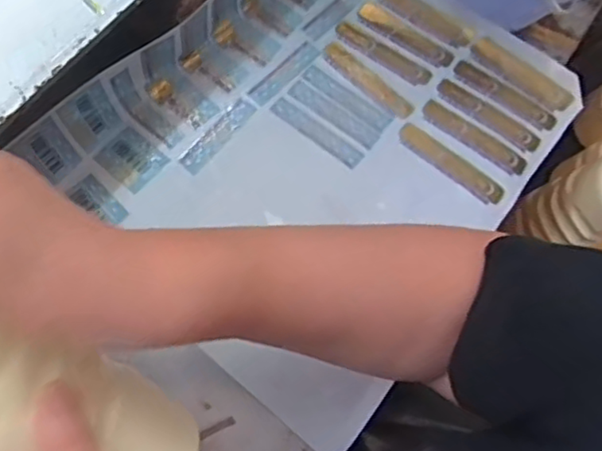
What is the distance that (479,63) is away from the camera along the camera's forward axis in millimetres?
598

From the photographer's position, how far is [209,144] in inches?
19.53

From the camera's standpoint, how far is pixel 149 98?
19.48 inches

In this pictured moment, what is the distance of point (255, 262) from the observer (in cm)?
28.5

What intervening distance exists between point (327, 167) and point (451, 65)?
16.7cm

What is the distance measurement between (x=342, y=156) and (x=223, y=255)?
266mm

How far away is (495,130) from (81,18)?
0.364m

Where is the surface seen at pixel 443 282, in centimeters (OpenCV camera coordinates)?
(6.4, 2.6, 33.2)

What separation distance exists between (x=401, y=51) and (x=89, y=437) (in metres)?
0.449

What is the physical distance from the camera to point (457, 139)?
0.560m

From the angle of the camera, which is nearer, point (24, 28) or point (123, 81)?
point (24, 28)

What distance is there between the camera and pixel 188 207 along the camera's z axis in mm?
474

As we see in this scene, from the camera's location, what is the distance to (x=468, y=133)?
56.6 cm

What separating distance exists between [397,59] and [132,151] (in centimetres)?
26.1

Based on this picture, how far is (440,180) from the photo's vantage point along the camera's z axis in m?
0.534

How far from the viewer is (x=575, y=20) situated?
25.34 inches

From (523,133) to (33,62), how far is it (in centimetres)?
41.7

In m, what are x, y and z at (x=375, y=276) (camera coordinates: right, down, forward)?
(0.032, 0.023, 0.319)

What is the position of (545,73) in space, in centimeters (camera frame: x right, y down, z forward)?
(20.2, -13.7, 59.7)

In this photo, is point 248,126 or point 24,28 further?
point 248,126
